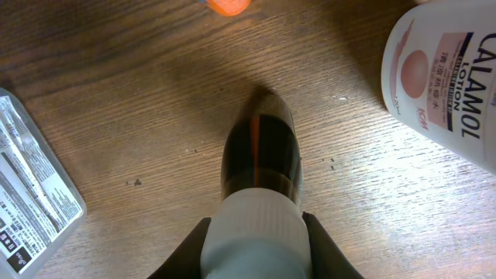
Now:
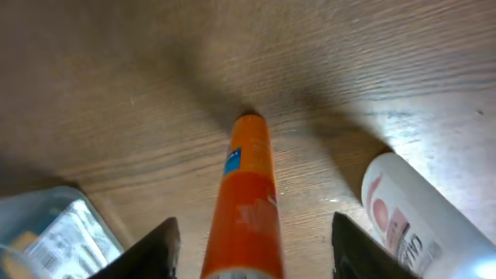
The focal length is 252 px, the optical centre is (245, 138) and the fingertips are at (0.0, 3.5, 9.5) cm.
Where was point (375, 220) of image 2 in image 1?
[404, 92]
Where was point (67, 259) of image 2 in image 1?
out of view
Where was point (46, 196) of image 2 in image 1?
out of view
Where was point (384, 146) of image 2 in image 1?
[409, 4]
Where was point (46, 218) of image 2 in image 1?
out of view
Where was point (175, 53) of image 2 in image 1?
out of view
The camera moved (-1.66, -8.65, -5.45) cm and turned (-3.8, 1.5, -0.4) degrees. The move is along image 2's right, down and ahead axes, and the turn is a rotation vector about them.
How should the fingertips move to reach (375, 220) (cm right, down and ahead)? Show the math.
In image 1: (404, 92)
Lens distortion: small
Corrected for the turn = (404, 92) rotated by (3.8, -1.5, 0.4) degrees = (397, 76)
Disparity in y = 76 − 220 = -144 px
Pixels from centre = 76 − 138 = -62 px
Depth = (focal length × move down − pixels from centre × move ahead) / disparity = (252 × (-8.65) − (-62) × (-5.45)) / (-144) = (-2179.8 − 337.9) / (-144) = -2517.7 / (-144) = 17.5 cm
Right of the camera = (x − centre x) × depth / focal length = (375 − 245) × 17.5 / 252 = 9.0 cm
Down from the camera = (y − centre y) × depth / focal length = (220 − 138) × 17.5 / 252 = 5.7 cm
Offset = (right, down, depth) − fingertips = (9.0, 5.7, 17.5) − (0.0, 3.5, 9.5) = (9.0, 2.2, 8.0) cm
Is that point where the fingertips would close? no
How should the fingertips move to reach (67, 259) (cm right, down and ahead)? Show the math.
In image 1: out of view, so can't triangulate
Estimated depth ≈ 17.6 cm
Right of the camera ≈ -12.6 cm
Down from the camera ≈ 8.5 cm
Offset = (right, down, depth) − fingertips = (-12.6, 8.5, 17.6) − (0.0, 3.5, 9.5) = (-12.6, 5.0, 8.1) cm
Is that point where the fingertips would close? no
